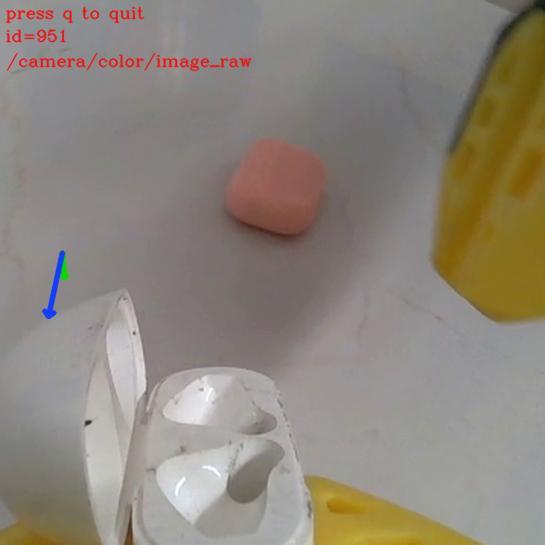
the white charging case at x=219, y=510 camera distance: 69 mm
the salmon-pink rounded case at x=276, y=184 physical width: 46 mm
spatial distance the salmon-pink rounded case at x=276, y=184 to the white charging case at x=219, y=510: 236 mm
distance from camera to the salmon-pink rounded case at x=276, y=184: 291 mm
